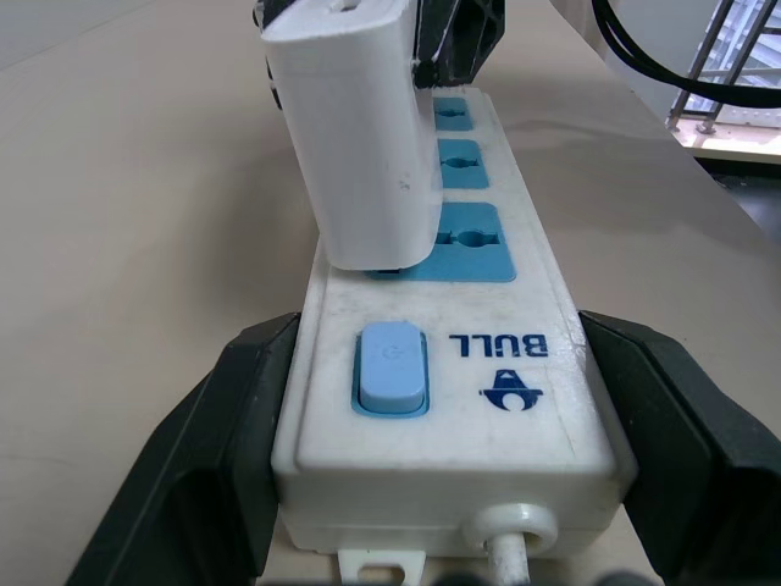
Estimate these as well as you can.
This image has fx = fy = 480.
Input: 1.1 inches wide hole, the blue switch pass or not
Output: Yes.
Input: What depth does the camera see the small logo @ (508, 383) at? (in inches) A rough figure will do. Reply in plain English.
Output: About 3 inches from the camera.
